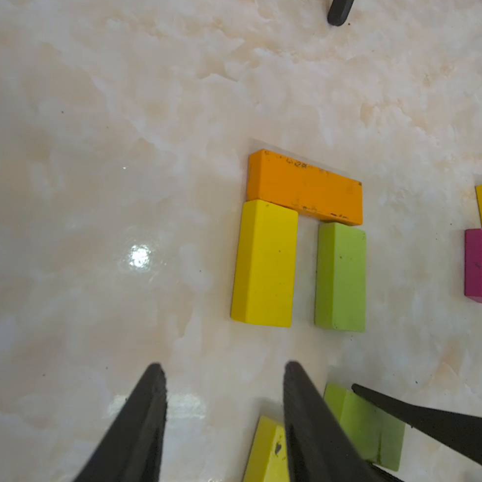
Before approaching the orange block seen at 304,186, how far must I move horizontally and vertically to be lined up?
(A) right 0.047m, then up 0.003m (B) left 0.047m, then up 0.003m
(A) right 0.047m, then up 0.003m
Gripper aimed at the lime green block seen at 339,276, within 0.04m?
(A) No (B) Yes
(A) No
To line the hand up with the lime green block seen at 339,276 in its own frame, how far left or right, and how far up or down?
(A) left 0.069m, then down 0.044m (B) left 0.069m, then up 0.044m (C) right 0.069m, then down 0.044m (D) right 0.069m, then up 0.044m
(C) right 0.069m, then down 0.044m
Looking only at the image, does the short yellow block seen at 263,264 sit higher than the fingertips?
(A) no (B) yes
(B) yes
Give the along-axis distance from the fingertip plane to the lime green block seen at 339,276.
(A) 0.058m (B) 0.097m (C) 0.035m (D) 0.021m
(B) 0.097m
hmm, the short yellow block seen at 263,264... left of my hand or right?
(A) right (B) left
(A) right
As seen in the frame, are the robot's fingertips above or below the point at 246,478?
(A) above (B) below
(A) above
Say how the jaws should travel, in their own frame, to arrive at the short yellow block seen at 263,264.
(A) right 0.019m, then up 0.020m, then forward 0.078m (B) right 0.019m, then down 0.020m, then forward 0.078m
(B) right 0.019m, then down 0.020m, then forward 0.078m
